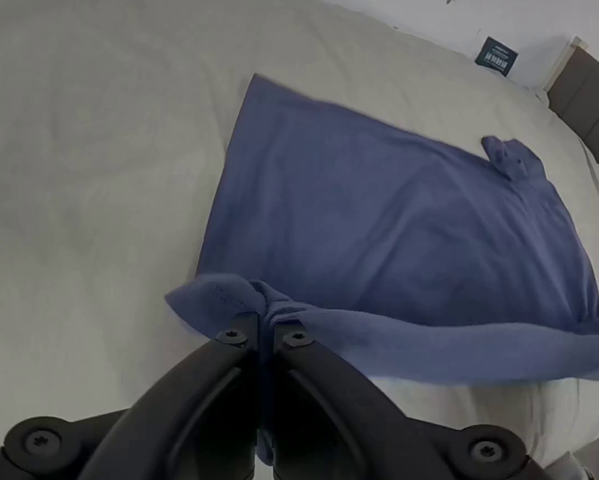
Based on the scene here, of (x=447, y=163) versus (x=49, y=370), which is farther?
(x=447, y=163)

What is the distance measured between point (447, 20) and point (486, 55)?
9.08 inches

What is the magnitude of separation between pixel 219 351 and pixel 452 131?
0.57 m

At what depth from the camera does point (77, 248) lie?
0.738ft

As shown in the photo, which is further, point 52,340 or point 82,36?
point 82,36

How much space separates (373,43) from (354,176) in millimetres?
516

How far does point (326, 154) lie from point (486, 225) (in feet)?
0.81

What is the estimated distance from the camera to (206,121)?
0.34 m

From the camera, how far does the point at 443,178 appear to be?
0.42 m

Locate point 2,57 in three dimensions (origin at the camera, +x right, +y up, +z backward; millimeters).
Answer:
(-467, 259, -283)

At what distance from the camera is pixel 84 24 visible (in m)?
0.37

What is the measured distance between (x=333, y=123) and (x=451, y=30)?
937 millimetres

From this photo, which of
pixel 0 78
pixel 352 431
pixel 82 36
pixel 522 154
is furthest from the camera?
pixel 522 154

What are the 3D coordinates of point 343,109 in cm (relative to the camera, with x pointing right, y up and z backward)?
(6.7, 18.7, -43.1)

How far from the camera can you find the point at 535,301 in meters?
0.36

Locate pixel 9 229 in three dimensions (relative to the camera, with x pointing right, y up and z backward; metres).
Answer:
(-0.257, -0.006, -0.204)

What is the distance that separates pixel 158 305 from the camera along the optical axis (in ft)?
0.75

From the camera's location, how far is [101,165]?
269 millimetres

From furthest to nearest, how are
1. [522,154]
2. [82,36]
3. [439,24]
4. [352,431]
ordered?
[439,24]
[522,154]
[82,36]
[352,431]

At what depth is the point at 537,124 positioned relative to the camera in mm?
743

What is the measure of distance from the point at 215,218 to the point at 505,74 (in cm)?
135.7

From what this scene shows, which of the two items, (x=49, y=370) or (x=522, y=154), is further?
(x=522, y=154)

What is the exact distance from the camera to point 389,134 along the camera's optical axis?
1.415 feet
